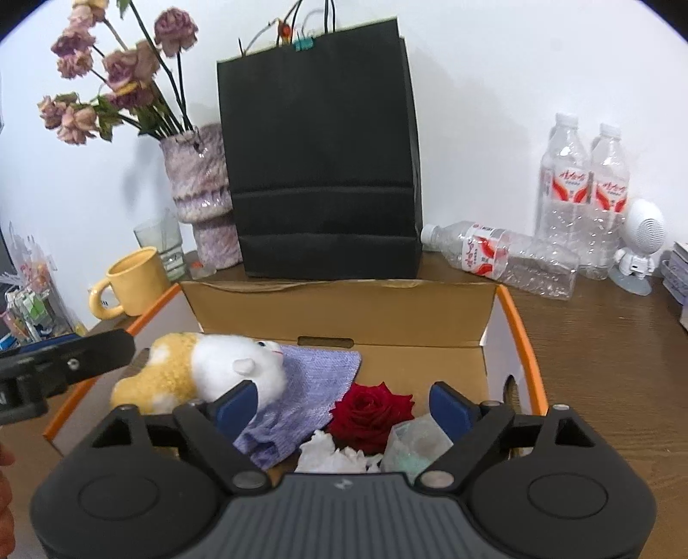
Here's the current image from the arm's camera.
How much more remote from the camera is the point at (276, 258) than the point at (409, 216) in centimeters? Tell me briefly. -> About 8.5 cm.
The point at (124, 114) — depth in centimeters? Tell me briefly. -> Somewhere near 35.6 cm.
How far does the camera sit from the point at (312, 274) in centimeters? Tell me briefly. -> About 43.7 cm.
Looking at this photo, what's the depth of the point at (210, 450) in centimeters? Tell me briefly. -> It's roughly 6.4 cm from the lens.
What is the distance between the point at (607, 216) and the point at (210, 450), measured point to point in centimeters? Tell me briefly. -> Around 48.3 cm, point to point.
